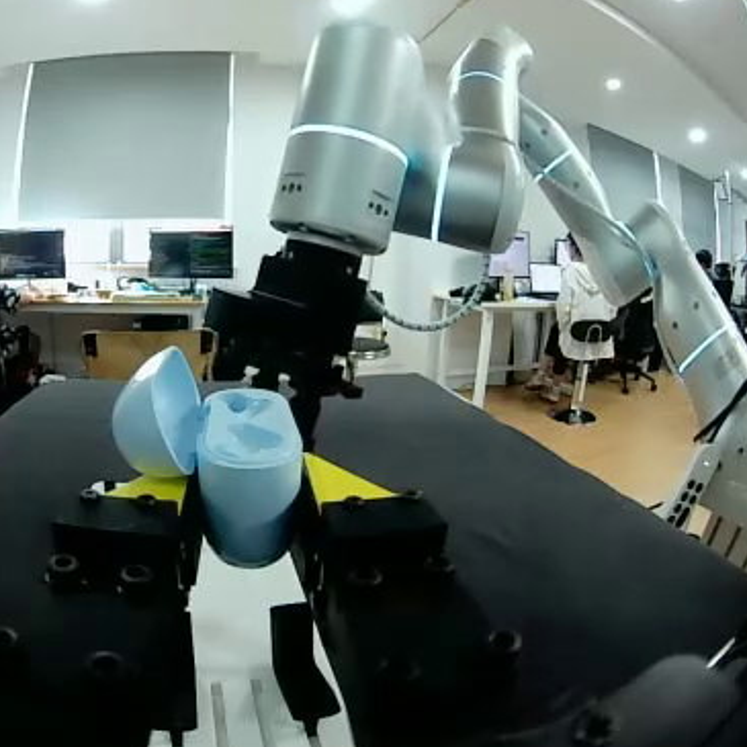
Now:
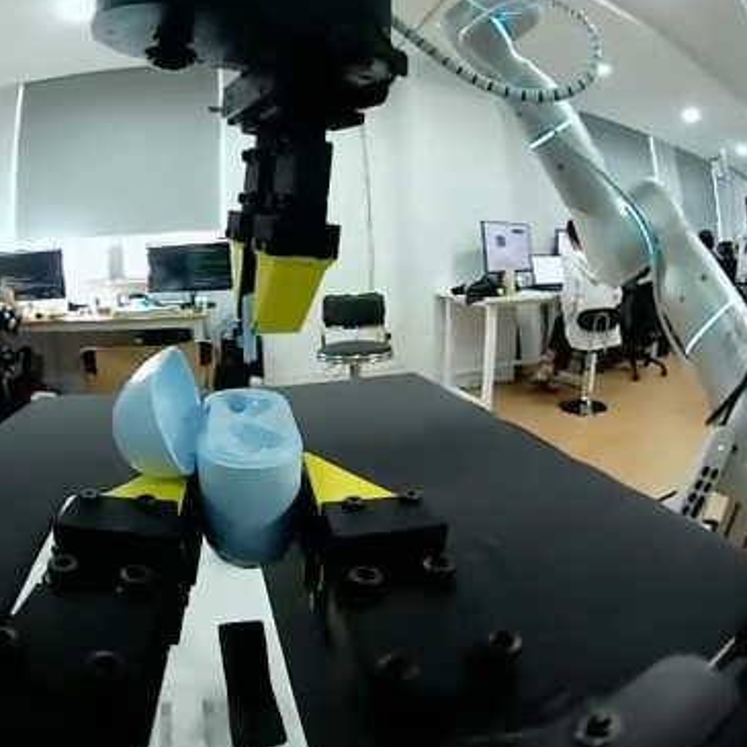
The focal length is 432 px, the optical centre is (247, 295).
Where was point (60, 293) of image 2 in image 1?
[60, 274]
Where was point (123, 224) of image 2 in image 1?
[126, 207]
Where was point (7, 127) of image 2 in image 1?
[14, 105]
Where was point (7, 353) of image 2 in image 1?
[5, 331]
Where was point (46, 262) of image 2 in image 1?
[47, 242]
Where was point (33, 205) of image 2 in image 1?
[37, 184]
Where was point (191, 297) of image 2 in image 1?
[190, 284]
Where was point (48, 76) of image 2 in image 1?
[59, 56]
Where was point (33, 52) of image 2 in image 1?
[46, 31]
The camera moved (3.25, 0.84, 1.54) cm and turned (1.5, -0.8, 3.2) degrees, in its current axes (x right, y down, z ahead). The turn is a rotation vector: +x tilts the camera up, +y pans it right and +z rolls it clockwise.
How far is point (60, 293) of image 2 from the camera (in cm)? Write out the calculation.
In image 1: (60, 274)
Lens distortion: too large to triangulate
Depth: about 262.1 cm
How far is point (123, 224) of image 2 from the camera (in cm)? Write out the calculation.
In image 1: (126, 207)
Lens distortion: small
With the camera's turn undone = (126, 207) rotated by (-1.5, 0.8, -3.2) degrees = (129, 226)
Shift in x = 129 - 123 = 6 px, too small to triangulate
Depth: about 287.9 cm
